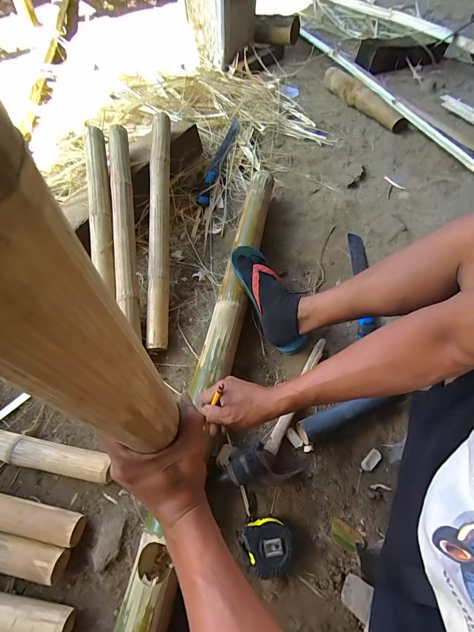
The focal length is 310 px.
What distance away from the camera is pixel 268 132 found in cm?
116.6

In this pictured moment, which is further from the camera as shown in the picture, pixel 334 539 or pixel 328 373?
pixel 334 539

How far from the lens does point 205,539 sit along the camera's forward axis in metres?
0.27

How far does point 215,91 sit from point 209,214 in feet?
1.88

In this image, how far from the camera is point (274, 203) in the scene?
38.71 inches

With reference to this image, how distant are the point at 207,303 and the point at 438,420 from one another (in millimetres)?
534

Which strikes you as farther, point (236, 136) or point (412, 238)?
point (236, 136)

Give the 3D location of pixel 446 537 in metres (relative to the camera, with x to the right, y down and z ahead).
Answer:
(0.180, 0.191, 0.271)

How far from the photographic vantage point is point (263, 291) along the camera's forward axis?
68.4 cm

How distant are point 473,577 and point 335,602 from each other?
1.322 ft

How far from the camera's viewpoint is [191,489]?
0.29 m

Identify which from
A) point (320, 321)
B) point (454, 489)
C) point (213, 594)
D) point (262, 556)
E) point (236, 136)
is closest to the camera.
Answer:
point (213, 594)

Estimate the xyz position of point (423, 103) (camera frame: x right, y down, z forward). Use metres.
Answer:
(0.825, -0.944, 1.393)

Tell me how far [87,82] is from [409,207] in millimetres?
1254

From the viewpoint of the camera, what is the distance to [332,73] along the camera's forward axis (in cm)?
138.1

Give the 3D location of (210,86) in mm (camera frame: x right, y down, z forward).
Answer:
(-102, -873, 1196)

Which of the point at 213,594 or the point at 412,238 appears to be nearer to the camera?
the point at 213,594

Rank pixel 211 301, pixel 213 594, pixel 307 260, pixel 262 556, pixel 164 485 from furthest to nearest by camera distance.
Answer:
pixel 307 260, pixel 211 301, pixel 262 556, pixel 164 485, pixel 213 594

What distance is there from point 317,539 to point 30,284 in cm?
64.3

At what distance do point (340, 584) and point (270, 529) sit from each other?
0.15 metres

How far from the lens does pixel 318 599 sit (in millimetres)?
509

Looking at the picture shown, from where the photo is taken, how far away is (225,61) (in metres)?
1.40

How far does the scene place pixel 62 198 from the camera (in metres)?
1.00
